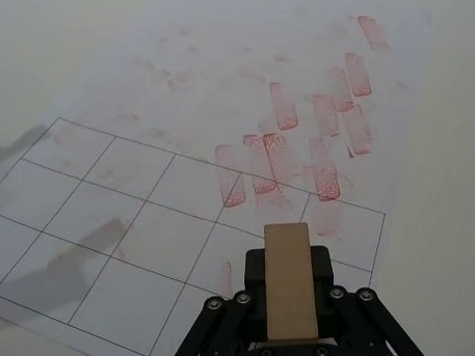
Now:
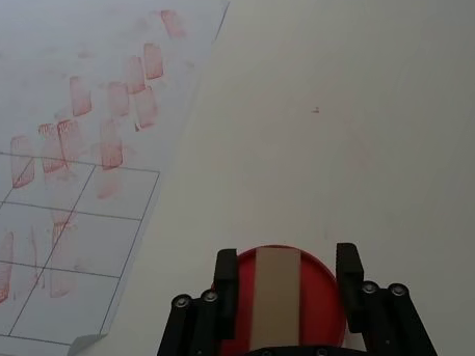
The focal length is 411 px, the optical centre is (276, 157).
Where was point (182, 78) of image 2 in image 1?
[393, 99]
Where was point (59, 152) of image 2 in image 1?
[269, 170]
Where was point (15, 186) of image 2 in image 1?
[225, 204]
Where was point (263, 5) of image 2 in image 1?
[474, 22]
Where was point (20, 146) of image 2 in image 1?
[226, 158]
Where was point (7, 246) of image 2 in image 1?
[226, 278]
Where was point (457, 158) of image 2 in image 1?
out of view
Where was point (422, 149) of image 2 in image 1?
out of view
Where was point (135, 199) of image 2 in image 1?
[361, 243]
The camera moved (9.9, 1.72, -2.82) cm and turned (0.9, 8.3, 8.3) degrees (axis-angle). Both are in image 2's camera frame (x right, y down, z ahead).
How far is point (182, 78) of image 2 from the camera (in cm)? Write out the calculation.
Same point in image 1: (393, 99)
Lens distortion: small
Without the rotation = (393, 99) rotated by (-0.9, -8.3, -8.3) degrees = (322, 96)
Shift in x = 322 − 182 = 140 px
Pixels from centre = 322 − 276 = 46 px
Depth = (focal length × move right − pixels from centre × move ahead) / shift = (411 × 9.9 − 46 × (-2.82)) / 140 = (4068.9 − (-129.72)) / 140 = 4198.62 / 140 = 30.0 cm
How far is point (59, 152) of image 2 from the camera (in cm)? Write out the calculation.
Same point in image 1: (269, 170)
Lens distortion: small
Without the rotation = (269, 170) rotated by (-0.9, -8.3, -8.3) degrees = (212, 182)
Shift in x = 212 − 59 = 153 px
Pixels from centre = 212 − 276 = -64 px
Depth = (focal length × move right − pixels from centre × move ahead) / shift = (411 × 9.9 − (-64) × (-2.82)) / 153 = (4068.9 − 180.48) / 153 = 3888.42 / 153 = 25.4 cm
